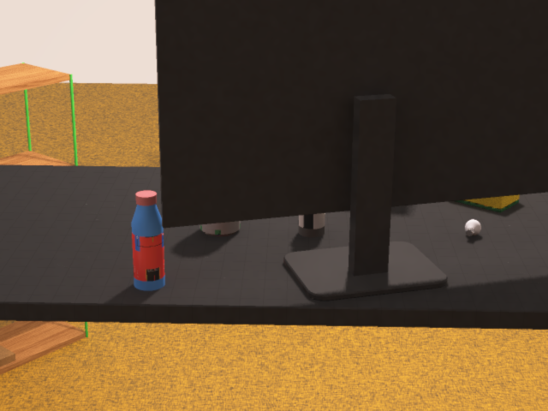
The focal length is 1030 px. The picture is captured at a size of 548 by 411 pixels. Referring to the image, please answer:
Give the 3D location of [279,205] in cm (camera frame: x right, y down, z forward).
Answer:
(0.8, 0.1, 149.7)

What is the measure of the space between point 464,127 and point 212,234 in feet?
1.49

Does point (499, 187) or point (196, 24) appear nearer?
point (196, 24)

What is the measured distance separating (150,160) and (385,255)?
10.805 ft

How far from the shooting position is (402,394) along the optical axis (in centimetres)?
278.2

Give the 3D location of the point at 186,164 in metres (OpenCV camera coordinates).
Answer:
(-0.123, -0.057, 1.436)

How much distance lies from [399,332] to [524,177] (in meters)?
1.59

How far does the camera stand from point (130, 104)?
5.70 m

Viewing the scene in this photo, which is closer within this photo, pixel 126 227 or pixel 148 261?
pixel 148 261

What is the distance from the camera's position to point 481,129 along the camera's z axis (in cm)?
154.7

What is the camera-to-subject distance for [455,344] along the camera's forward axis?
305.5 centimetres

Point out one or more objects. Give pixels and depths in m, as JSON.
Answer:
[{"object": "bottle", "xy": [147, 243], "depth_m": 1.483}, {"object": "monitor", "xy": [348, 120], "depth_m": 1.482}]

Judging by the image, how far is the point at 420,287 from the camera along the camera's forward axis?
1.51 m

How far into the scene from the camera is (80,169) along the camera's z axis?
6.722 feet

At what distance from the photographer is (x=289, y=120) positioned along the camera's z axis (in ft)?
4.78

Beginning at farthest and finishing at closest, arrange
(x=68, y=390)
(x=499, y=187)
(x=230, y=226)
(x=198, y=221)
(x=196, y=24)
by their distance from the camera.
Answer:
(x=68, y=390) → (x=230, y=226) → (x=499, y=187) → (x=198, y=221) → (x=196, y=24)

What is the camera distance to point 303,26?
141.6 centimetres

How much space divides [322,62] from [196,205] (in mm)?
268
